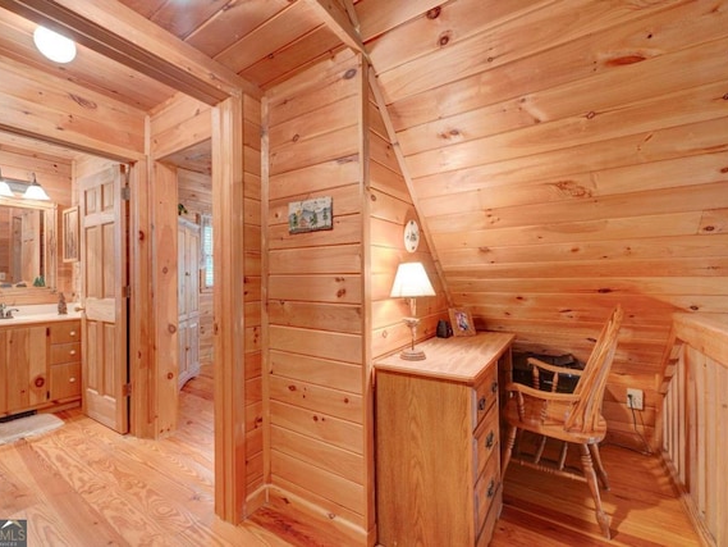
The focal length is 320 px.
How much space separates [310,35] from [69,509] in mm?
2613

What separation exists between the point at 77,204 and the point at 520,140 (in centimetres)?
381

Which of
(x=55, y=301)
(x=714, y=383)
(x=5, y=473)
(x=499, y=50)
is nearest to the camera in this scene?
(x=499, y=50)

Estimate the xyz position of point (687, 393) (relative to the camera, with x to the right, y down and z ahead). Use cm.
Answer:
(179, 67, 184)

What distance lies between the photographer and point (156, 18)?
1.30 m

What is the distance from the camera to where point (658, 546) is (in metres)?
1.48

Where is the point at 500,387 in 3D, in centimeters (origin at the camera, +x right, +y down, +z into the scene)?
(98, 82, 234)

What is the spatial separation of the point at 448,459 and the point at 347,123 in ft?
4.95

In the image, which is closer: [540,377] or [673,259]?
[673,259]

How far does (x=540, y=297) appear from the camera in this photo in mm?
2109

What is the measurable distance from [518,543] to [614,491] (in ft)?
2.58

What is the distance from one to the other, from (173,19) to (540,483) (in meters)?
2.96

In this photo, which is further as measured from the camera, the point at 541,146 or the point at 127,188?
the point at 127,188

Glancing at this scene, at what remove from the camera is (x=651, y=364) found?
88.1 inches

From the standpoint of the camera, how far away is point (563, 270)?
1903 millimetres

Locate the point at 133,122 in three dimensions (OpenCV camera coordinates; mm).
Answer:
(-1722, -1127, 2349)

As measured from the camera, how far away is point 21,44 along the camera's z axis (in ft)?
5.62

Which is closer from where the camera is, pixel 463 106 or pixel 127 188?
pixel 463 106

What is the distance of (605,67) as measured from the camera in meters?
1.22

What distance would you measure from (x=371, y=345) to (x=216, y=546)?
3.73 feet

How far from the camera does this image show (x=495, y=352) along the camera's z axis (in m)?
1.70

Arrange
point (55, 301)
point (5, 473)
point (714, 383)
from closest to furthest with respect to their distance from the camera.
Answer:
1. point (714, 383)
2. point (5, 473)
3. point (55, 301)

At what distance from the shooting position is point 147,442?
2.30 m
